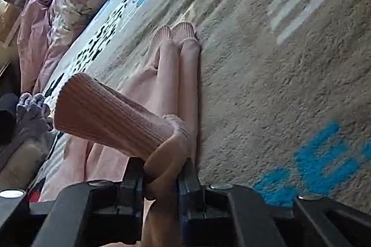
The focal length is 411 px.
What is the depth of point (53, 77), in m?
1.41
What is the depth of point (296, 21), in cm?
22.3
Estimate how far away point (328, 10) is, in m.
0.20
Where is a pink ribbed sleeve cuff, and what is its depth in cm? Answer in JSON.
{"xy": [104, 118], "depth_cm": 12.1}
